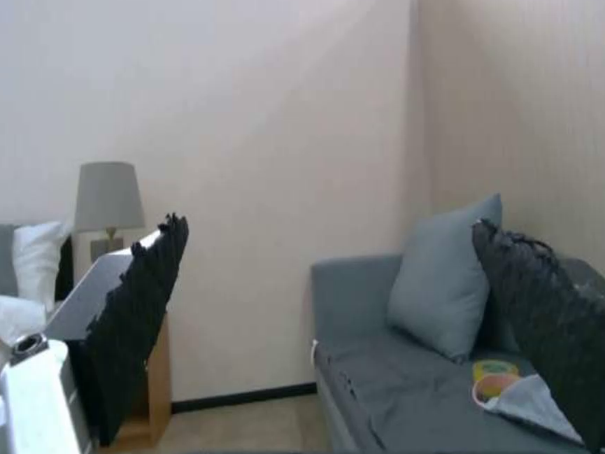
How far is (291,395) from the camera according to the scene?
1.940 metres

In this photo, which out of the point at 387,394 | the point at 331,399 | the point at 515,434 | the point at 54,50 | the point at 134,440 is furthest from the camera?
the point at 54,50

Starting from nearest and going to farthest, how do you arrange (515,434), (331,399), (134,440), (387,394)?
(515,434)
(387,394)
(331,399)
(134,440)

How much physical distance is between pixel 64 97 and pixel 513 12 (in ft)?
7.209

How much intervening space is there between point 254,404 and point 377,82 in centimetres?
157.2

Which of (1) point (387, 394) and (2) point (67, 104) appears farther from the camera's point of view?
(2) point (67, 104)

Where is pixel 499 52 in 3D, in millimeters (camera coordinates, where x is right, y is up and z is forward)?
(822, 547, 1422)

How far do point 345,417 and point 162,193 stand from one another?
1405 millimetres

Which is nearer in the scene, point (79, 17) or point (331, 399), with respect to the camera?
point (331, 399)

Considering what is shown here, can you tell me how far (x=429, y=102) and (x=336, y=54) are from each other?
1.918ft

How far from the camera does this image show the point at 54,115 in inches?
72.46

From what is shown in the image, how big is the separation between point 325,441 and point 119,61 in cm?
183.7

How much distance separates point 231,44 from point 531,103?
1.501 m

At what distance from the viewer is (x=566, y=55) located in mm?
1119

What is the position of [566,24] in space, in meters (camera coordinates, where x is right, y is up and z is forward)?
(0.863, 0.495, 1.113)

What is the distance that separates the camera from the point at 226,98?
76.57 inches

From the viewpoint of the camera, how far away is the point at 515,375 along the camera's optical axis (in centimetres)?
93.7

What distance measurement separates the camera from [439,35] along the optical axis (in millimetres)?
1849

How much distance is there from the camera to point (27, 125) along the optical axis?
5.984 feet

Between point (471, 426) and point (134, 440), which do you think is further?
point (134, 440)

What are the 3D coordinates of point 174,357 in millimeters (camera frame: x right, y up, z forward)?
(-715, -548, 1880)

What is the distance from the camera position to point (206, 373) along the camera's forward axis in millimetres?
1895

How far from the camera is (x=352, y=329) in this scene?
5.949 ft
